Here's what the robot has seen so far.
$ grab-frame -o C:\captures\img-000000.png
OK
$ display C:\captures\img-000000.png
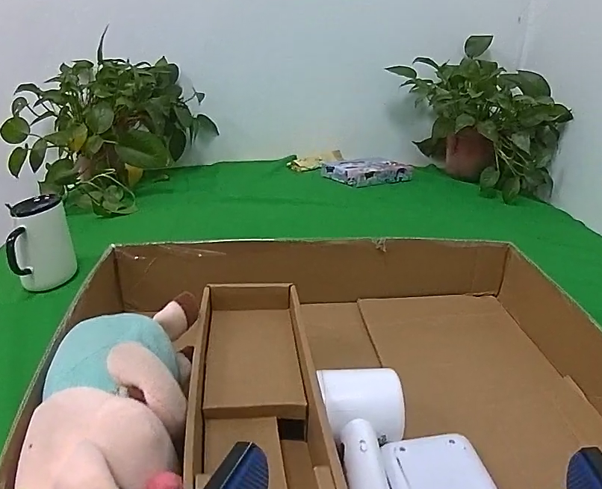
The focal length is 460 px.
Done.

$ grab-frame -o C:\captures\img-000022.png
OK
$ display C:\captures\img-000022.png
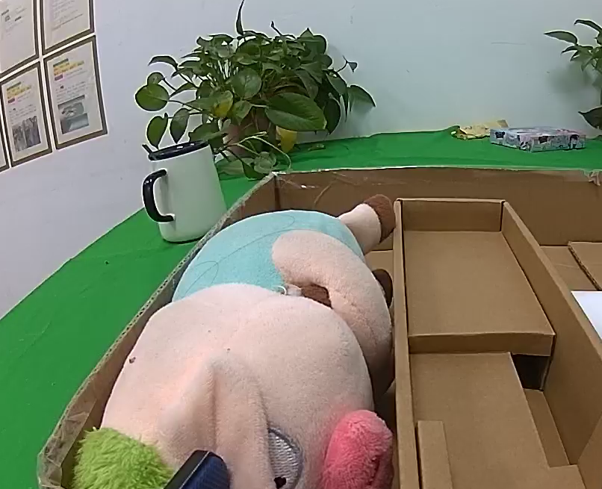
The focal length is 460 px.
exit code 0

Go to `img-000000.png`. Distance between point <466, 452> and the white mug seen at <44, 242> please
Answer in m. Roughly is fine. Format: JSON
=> {"result_m": 0.55}
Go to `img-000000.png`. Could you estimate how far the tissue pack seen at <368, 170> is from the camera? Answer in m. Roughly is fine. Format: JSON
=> {"result_m": 1.03}
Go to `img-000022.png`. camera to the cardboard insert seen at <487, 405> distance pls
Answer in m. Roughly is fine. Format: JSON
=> {"result_m": 0.16}
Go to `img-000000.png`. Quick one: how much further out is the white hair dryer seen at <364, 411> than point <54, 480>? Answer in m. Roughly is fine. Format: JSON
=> {"result_m": 0.10}
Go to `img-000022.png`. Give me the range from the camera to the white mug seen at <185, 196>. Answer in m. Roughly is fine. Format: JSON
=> {"result_m": 0.54}
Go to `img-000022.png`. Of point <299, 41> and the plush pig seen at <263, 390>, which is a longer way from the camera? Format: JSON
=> {"result": "point <299, 41>"}
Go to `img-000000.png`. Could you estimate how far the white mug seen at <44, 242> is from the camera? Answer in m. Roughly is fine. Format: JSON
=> {"result_m": 0.54}
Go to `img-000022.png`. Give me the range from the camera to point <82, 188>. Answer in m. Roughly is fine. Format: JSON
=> {"result_m": 1.44}
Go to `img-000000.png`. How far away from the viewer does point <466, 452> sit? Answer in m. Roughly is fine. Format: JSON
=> {"result_m": 0.26}
